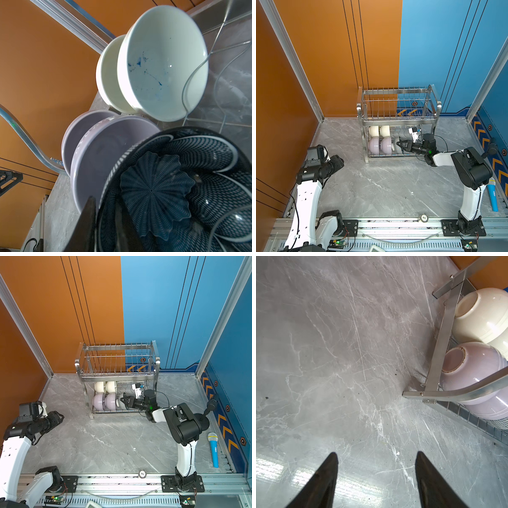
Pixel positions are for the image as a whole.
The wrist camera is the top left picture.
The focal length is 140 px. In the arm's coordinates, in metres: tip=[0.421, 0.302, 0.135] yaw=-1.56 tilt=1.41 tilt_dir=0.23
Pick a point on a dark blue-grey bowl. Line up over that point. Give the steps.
Dark blue-grey bowl: pixel (154, 192)
Spot straight below the gripper: (170, 223)
Gap right in the picture: about 0.005 m (measured parallel to the ground, though from here the point appears left of the landing spot)
Gap up in the picture: about 0.019 m
Picture right, in the arm's axes = (cos(yaw), sin(yaw)) = (cos(-1.56), sin(-1.56)) = (0.011, -1.000)
Picture up, in the arm's axes = (-sin(yaw), cos(yaw)) = (1.000, 0.011)
Move = gap right * picture right + gap up * picture up = 0.005 * (0.011, -1.000) + 0.019 * (1.000, 0.011) = (0.019, -0.005) m
Target = tip + move = (0.421, 0.302) + (0.019, -0.005) = (0.440, 0.297) m
Length of the move = sqrt(0.019^2 + (-0.005)^2) = 0.01965 m
Lined up before the move (within 0.02 m)? 0.01965 < 0.02, so yes
